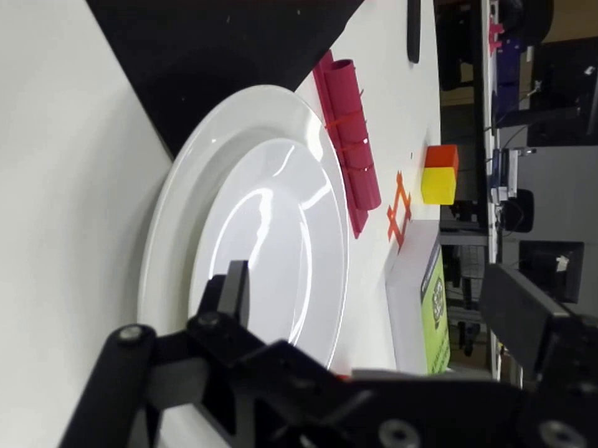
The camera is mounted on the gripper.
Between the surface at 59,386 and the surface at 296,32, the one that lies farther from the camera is the surface at 296,32.
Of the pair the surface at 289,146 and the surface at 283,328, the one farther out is the surface at 283,328.
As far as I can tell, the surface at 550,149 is 423.7 cm from the camera.
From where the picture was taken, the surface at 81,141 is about 16.8 cm away.
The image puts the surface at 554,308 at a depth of 12.3 cm.
